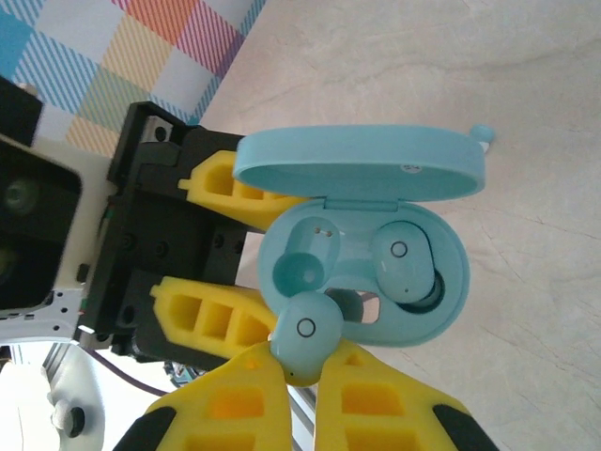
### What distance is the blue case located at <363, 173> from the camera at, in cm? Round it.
Close to 9 cm.

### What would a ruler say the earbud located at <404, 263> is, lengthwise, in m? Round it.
It comes to about 0.02 m.

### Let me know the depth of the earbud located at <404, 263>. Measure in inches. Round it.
Looks like 4 in.

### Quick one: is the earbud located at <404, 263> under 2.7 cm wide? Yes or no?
yes

